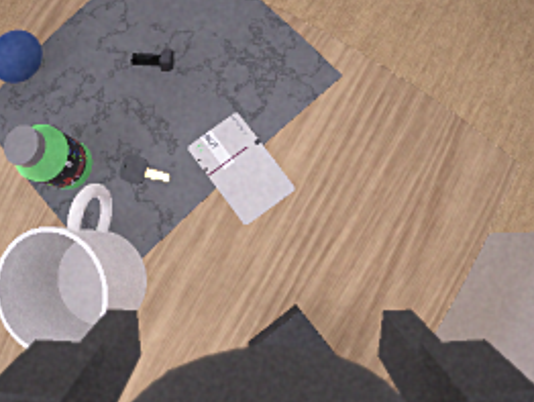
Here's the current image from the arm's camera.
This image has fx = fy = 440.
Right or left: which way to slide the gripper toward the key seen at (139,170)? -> left
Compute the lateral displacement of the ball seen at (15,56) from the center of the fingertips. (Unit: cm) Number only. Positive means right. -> -21.3
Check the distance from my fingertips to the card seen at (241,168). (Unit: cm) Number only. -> 24.3
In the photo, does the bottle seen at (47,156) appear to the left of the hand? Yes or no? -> yes
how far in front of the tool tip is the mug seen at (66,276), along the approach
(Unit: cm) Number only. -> 21.6
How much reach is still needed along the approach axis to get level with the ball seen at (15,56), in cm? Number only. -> 21.5
